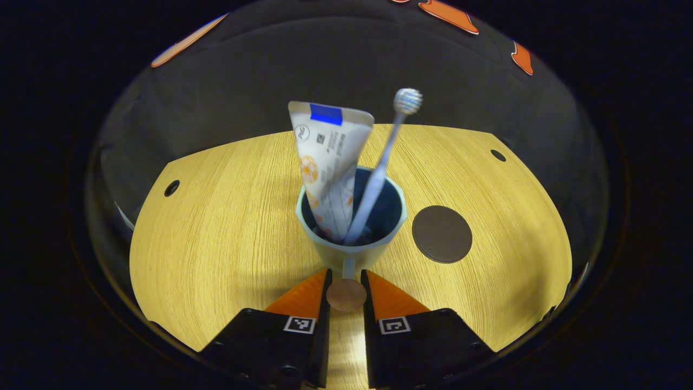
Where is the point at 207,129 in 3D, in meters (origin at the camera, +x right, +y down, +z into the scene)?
(-0.331, -0.183, 0.283)

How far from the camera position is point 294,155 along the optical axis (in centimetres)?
35.3

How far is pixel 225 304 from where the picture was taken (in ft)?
0.51

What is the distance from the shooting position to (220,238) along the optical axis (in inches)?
8.91

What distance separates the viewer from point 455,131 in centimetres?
43.3

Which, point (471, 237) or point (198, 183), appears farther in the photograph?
point (198, 183)

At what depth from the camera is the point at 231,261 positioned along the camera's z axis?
7.94 inches

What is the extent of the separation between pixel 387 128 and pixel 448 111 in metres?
0.18

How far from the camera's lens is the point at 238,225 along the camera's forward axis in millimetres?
244

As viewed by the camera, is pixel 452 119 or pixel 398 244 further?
pixel 452 119

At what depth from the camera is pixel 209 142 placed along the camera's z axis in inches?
12.67

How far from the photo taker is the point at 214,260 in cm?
19.8

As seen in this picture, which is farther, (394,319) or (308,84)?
(308,84)

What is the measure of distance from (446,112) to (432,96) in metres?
0.08

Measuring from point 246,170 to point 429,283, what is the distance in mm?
408

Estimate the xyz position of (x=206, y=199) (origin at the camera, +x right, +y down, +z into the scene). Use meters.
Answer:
(-0.300, 0.005, 0.281)

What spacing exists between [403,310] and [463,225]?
0.761 ft

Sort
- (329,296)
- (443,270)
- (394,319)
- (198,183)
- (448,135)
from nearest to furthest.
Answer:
(394,319)
(329,296)
(443,270)
(198,183)
(448,135)

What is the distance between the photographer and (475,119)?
0.36 m

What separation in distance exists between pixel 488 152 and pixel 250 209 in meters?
0.66

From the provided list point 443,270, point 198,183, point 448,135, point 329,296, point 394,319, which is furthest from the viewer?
point 448,135

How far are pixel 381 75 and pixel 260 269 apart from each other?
1.419 ft

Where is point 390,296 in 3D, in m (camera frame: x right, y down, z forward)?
(0.029, 0.074, 0.094)
